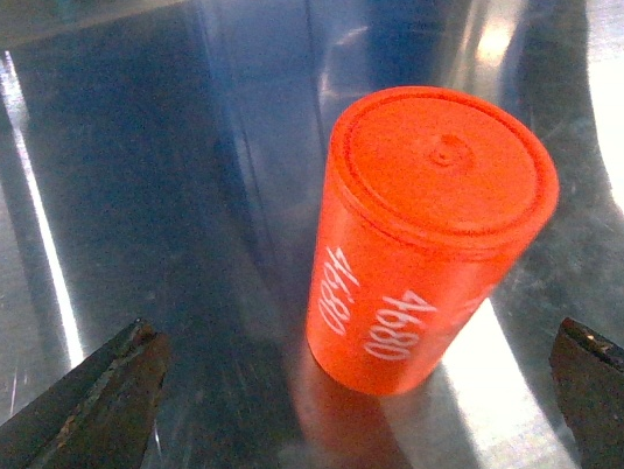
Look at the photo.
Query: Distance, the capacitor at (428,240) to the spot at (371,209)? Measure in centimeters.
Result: 1.2
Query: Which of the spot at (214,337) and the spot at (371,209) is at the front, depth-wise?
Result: spot at (371,209)
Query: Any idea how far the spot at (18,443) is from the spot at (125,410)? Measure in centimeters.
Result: 1.9
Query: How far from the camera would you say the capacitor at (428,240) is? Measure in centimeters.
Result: 8.7
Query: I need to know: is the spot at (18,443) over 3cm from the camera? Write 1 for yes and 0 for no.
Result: 1
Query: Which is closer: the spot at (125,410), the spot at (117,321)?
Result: spot at (125,410)
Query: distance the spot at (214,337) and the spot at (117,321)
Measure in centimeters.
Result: 3.4
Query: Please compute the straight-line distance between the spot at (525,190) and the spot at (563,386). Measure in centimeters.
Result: 4.2
